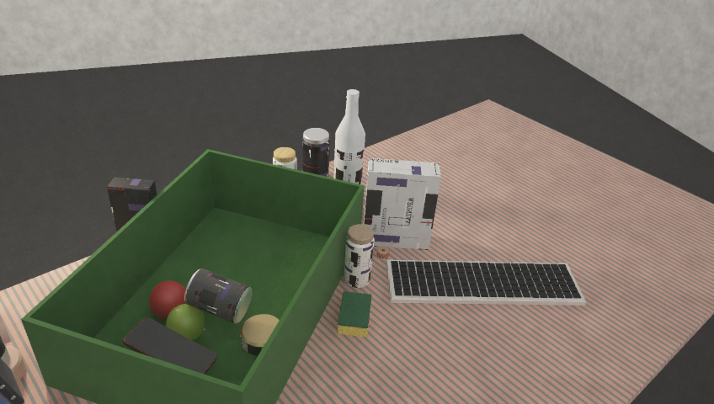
(1) Please tell me the depth of the box at 402,202 as seen from the camera.
Solution: 1.37 m
(2) Say the depth of the jar at 316,151.
Solution: 1.58 m
(3) If I'm looking through this camera, how far away is the can at 218,295?
Solution: 1.12 m
(4) Give the 3D distance separating the bottle at 349,143 and the jar at 316,151.
Solution: 0.13 m
(5) please estimate depth for the bottle at 349,143
Solution: 1.50 m
